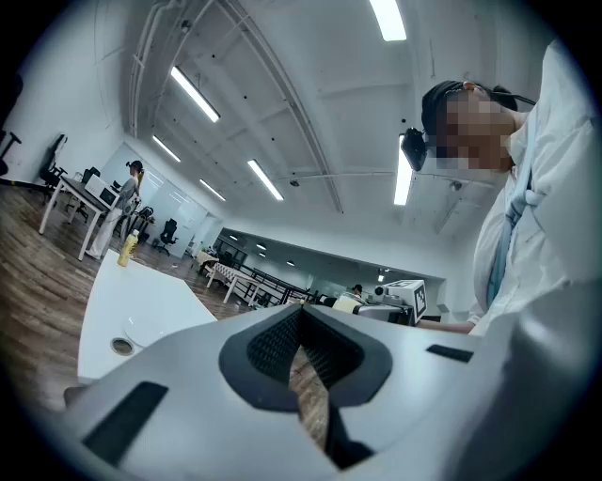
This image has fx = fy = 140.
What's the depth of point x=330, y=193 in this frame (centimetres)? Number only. 308.1
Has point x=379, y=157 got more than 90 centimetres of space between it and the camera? Yes.
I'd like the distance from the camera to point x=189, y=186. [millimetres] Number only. 4103
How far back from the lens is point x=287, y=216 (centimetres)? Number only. 433.6
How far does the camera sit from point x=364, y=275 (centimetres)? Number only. 442.4
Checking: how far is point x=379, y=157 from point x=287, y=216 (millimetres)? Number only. 3021
